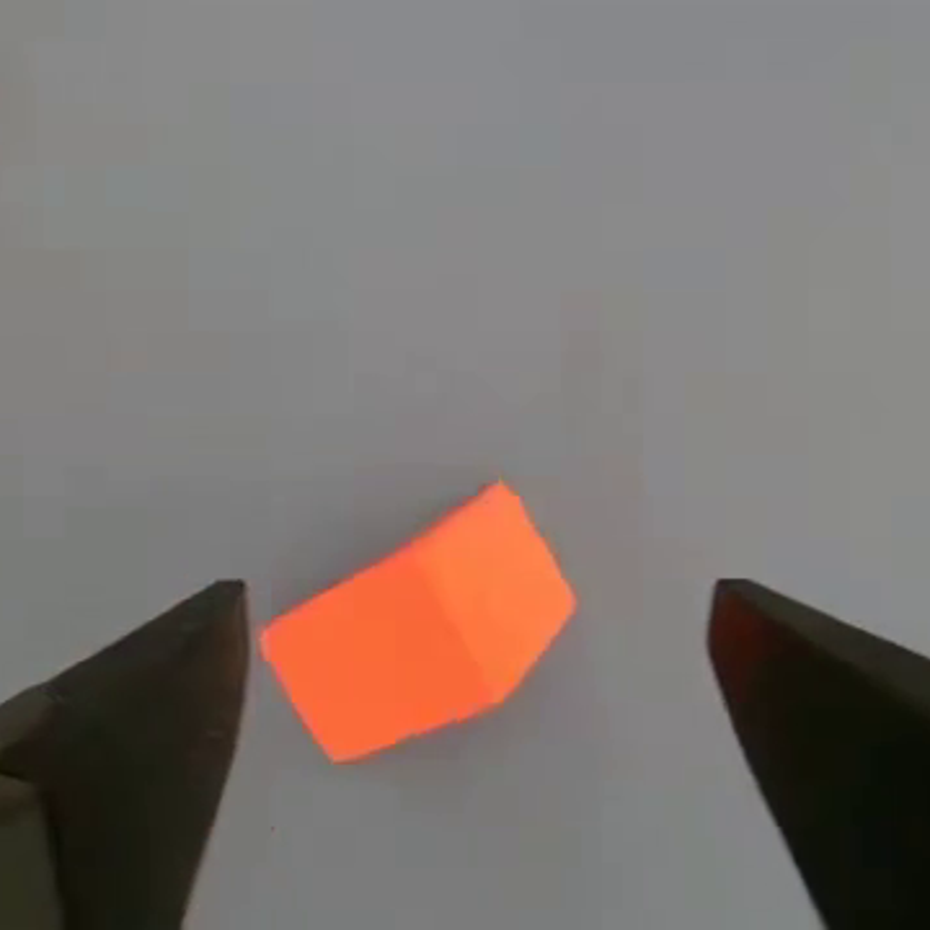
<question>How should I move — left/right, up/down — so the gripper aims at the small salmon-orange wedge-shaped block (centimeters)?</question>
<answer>Left: 0.7 centimeters, then down: 1.8 centimeters.</answer>
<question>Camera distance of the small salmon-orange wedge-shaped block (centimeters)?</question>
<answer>Roughly 13.9 centimeters.</answer>
